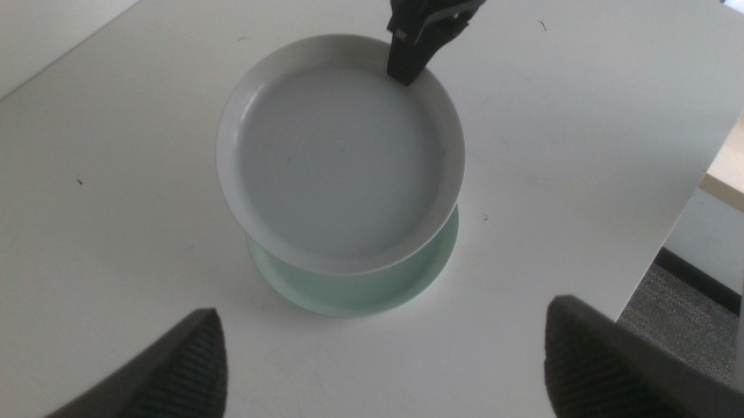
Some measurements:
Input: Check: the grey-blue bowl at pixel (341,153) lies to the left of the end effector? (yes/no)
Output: yes
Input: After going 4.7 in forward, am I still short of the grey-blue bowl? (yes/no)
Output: yes
